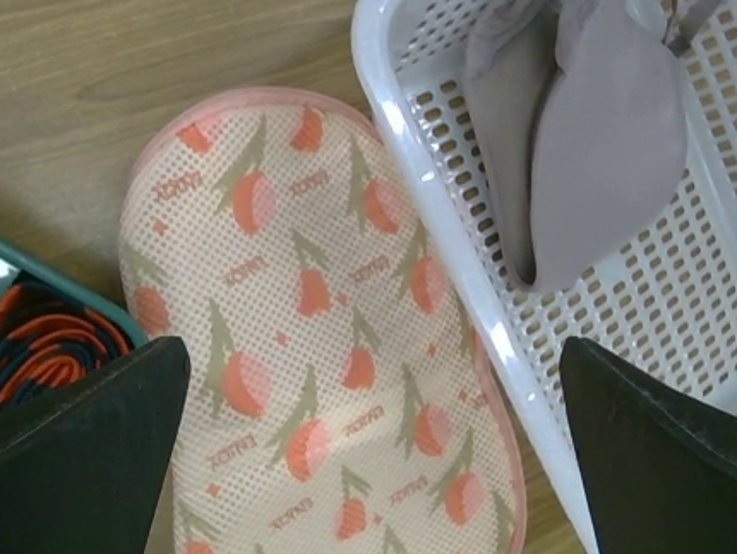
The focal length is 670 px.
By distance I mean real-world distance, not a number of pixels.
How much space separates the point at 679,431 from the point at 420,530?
295 mm

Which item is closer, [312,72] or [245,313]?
[245,313]

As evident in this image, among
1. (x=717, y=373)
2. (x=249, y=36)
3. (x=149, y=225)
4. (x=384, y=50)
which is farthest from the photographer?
(x=717, y=373)

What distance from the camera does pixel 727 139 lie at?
15.81 inches

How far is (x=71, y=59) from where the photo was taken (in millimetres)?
323

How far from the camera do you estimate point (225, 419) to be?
1.031 ft

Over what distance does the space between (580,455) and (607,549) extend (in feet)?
0.070

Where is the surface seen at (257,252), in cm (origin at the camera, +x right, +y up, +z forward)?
(-5.3, 1.2, 32.6)

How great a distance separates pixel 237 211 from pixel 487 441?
0.180m

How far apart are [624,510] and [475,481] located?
265mm

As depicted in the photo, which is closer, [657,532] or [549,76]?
[657,532]

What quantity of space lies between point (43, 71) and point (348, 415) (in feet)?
0.720

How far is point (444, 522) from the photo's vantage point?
0.363 metres

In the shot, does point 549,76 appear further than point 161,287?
Yes

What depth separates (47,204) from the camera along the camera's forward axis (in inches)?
12.74

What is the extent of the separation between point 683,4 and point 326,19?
200mm

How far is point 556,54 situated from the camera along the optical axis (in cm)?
30.4

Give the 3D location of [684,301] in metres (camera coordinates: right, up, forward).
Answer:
(0.206, -0.016, 0.426)

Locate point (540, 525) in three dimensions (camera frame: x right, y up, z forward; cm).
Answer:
(10.6, -15.2, 40.8)

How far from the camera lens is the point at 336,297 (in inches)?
13.25

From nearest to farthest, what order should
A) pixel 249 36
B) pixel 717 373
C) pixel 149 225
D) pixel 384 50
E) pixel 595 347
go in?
pixel 595 347, pixel 384 50, pixel 149 225, pixel 249 36, pixel 717 373

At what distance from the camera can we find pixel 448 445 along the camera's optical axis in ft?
1.166

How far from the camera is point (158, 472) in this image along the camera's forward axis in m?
0.136
